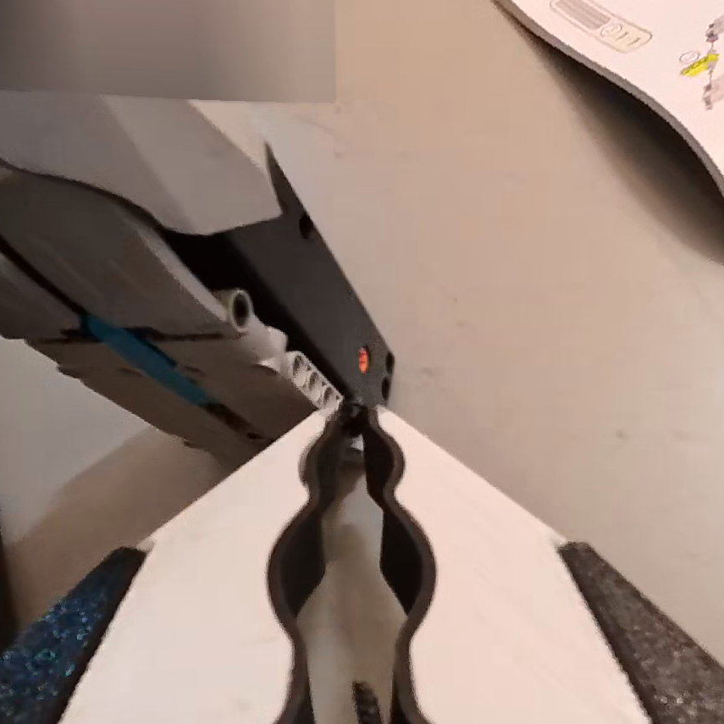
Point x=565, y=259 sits 204 mm from the camera.
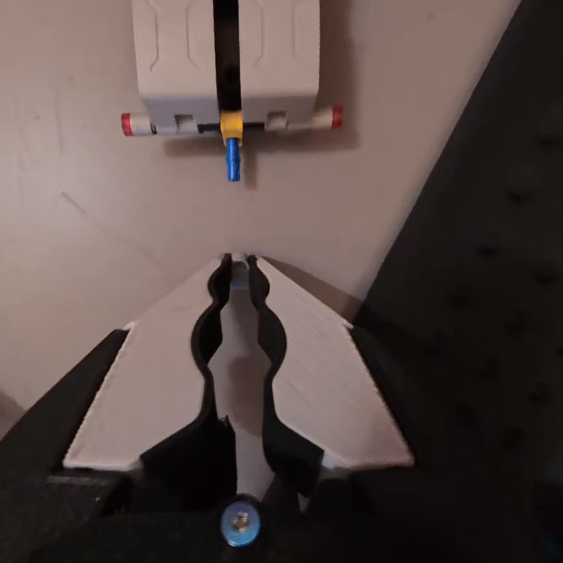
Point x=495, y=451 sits 152 mm from the camera.
